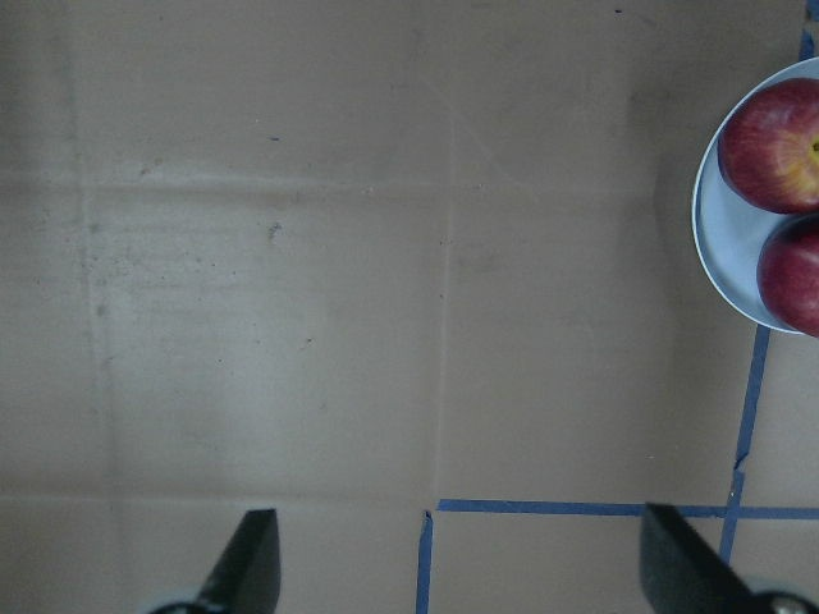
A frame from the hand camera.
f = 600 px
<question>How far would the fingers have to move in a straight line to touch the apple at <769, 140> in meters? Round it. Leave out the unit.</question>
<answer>0.30</answer>
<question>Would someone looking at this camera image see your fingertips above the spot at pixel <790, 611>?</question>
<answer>yes</answer>
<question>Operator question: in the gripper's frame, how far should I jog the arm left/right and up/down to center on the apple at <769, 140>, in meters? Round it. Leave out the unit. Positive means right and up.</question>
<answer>(0.19, 0.13)</answer>
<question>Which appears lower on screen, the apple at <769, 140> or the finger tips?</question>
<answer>the finger tips</answer>
